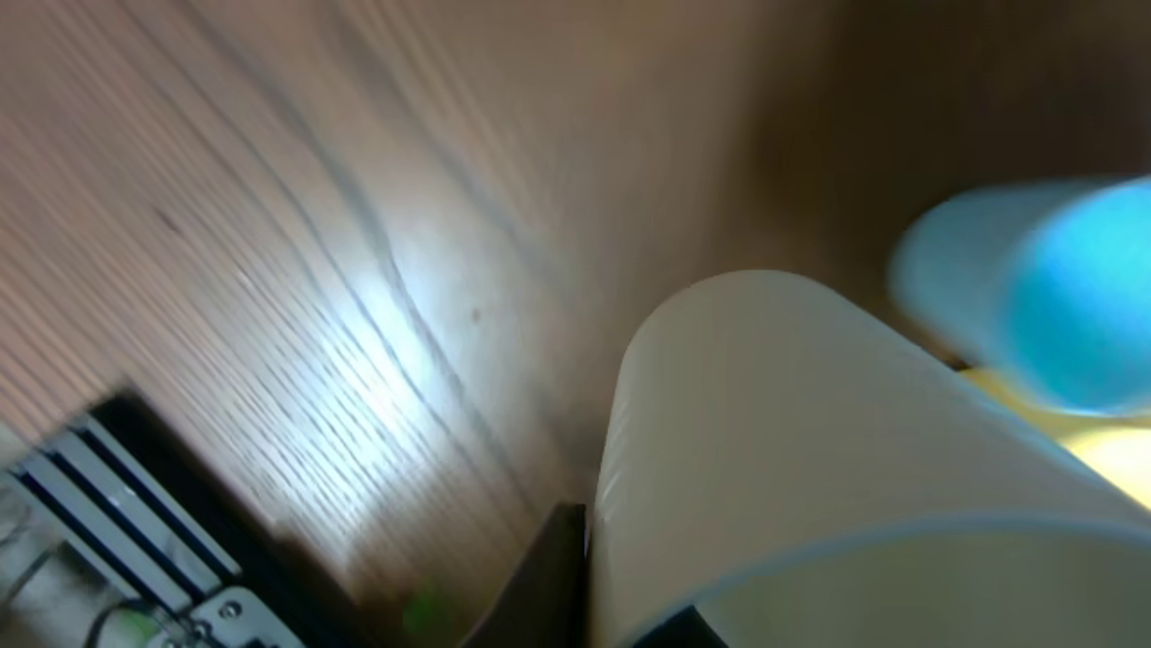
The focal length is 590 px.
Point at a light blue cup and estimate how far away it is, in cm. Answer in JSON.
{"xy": [1061, 296], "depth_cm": 20.2}
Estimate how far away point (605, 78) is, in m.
0.256
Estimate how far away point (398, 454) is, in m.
0.299
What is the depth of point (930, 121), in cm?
26.3
